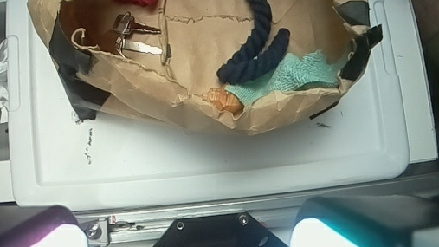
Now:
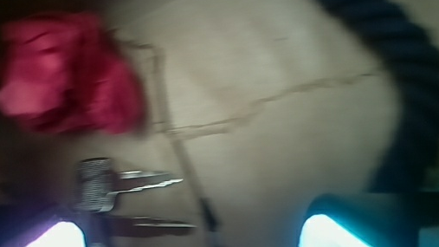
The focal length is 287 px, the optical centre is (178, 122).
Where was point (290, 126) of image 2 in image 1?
[211, 27]
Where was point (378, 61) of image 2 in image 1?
[252, 15]
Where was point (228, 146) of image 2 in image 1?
[185, 27]
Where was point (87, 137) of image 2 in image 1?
[127, 5]
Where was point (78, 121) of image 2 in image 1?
out of view
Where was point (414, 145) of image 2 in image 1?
[251, 44]
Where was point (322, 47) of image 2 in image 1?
[234, 3]
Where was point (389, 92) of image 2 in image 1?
[252, 27]
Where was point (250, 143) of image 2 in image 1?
[194, 29]
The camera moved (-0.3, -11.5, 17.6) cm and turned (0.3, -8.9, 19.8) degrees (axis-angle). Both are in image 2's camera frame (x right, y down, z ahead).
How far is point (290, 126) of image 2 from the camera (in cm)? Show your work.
Match in image 1: (211, 27)
Lens distortion: small
With the camera's turn undone = (211, 27) rotated by (-0.3, 8.9, -19.8) degrees = (221, 13)
Parallax in y = 13 - 126 = -113 px
Pixels from centre = 13 - 122 = -109 px
Depth = (focal length · move down - pixels from centre · move ahead) / parallax = (287 · (-11.5) - (-109) · 17.6) / (-113) = (-3300.5 - (-1918.4)) / (-113) = -1382.1 / (-113) = 12.2 cm
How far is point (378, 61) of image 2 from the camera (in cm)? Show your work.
Match in image 1: (252, 15)
Lens distortion: too large to triangulate
Depth by eye ≈ 11.5 cm
